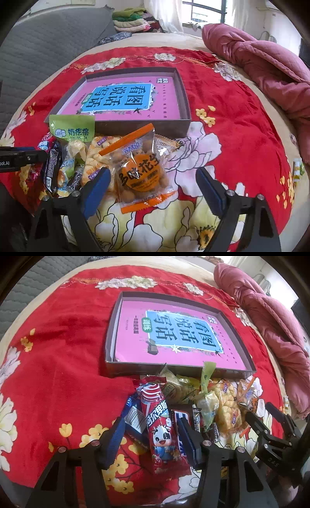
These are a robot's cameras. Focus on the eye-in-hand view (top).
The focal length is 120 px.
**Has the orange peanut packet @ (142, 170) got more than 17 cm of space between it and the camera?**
no

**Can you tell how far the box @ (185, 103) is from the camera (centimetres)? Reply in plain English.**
Seen from the camera, the box @ (185, 103) lies at a depth of 20.3 cm.

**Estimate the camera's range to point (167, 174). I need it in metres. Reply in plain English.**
From the lens, point (167, 174) is about 0.134 m away.

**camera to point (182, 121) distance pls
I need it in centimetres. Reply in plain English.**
Point (182, 121) has a depth from the camera of 16.5 cm.

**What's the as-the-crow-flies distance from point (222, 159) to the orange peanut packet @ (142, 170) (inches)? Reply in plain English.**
From point (222, 159) to the orange peanut packet @ (142, 170) it is 4.5 in.

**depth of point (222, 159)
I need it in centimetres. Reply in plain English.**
The camera sees point (222, 159) at a depth of 14.9 cm.

